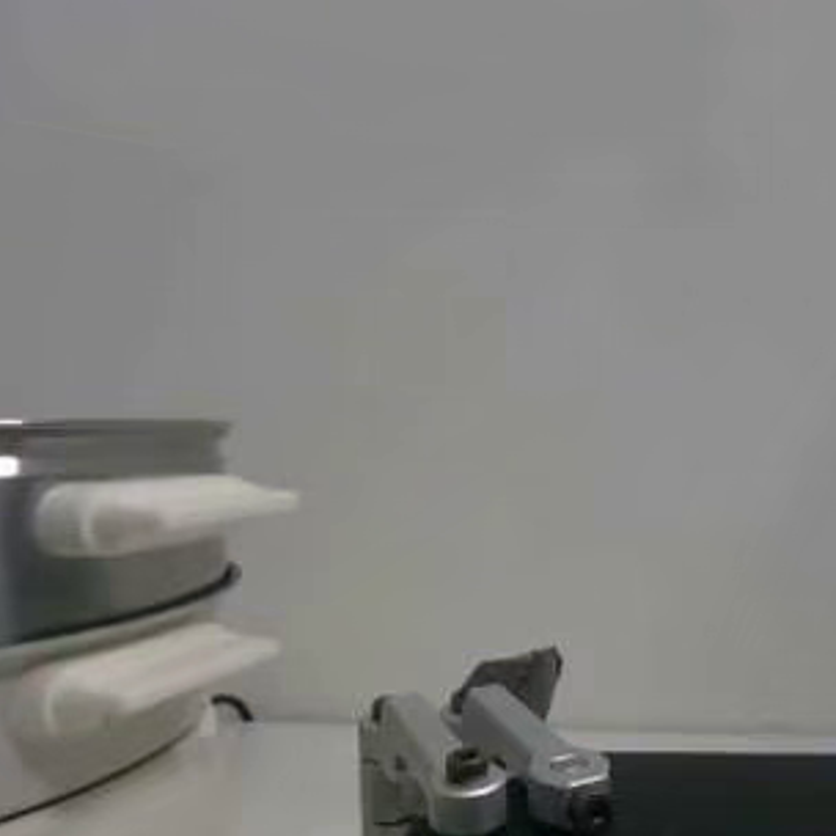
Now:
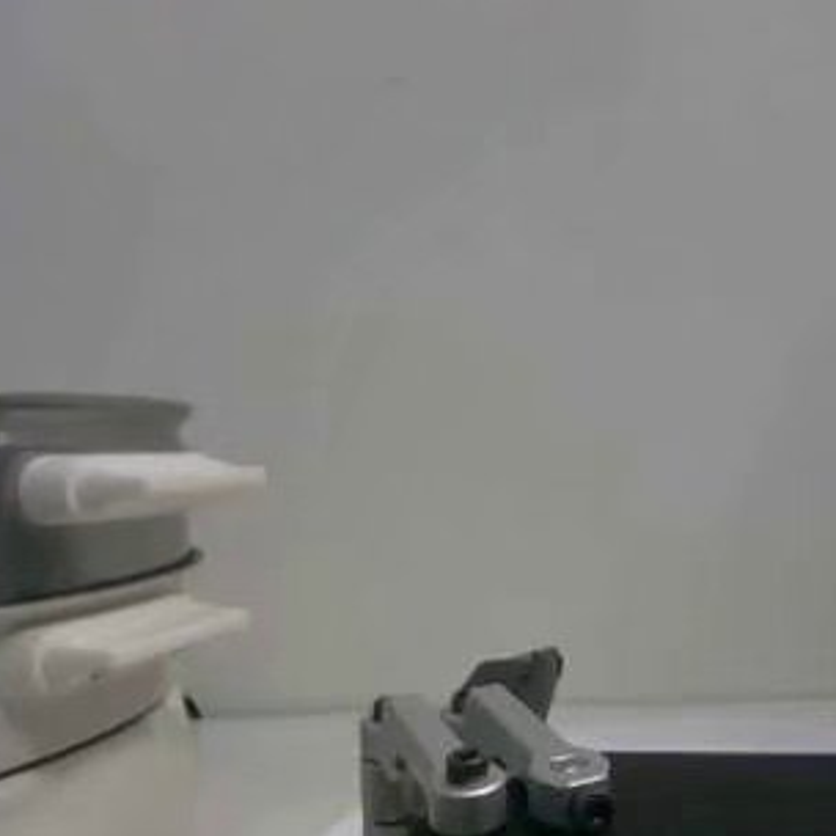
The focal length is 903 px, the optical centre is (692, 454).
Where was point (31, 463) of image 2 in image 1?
[46, 494]
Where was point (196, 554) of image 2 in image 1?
[233, 573]
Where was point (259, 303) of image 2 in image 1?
[317, 306]
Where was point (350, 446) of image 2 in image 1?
[403, 454]
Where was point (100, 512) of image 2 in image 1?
[115, 547]
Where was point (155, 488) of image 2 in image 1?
[173, 521]
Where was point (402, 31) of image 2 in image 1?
[466, 28]
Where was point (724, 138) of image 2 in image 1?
[797, 140]
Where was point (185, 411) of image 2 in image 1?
[222, 428]
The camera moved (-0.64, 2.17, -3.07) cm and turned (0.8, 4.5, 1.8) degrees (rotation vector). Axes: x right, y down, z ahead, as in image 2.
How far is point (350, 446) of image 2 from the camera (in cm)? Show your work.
In image 1: (403, 454)
Lens distortion: small
With the camera's turn undone = (403, 454) rotated by (-0.8, -4.5, -1.8) degrees = (323, 477)
Shift in y = 477 - 446 = 31 px
Pixels from centre = 477 - 454 = 23 px
Depth = (focal length · move down - pixels from centre · move ahead) / shift = (903 · 2.17 - 23 · (-3.07)) / 31 = (1959.51 - (-70.61)) / 31 = 2030.12 / 31 = 65.5 cm
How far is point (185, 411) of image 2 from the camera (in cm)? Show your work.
In image 1: (222, 428)
Lens distortion: small
With the camera's turn undone = (222, 428) rotated by (-0.8, -4.5, -1.8) degrees = (128, 456)
Shift in x = 128 - 185 = -57 px
Pixels from centre = 128 - 692 = -564 px
Depth = (focal length · move right - pixels from centre · move ahead) / shift = (903 · (-0.64) - (-564) · (-3.07)) / (-57) = (-577.92 - 1731.48) / (-57) = -2309.4 / (-57) = 40.5 cm
